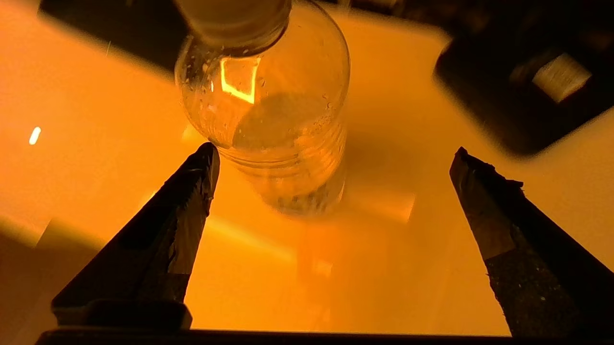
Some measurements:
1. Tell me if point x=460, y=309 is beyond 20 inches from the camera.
no
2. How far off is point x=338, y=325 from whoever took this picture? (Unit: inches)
Somewhere near 8.5 inches.
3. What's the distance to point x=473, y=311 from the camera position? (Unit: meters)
0.204 meters.
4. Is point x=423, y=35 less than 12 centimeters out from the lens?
no
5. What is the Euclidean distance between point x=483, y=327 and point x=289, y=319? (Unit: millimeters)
They're about 130 millimeters apart.
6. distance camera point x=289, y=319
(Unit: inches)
It's roughly 8.7 inches from the lens.
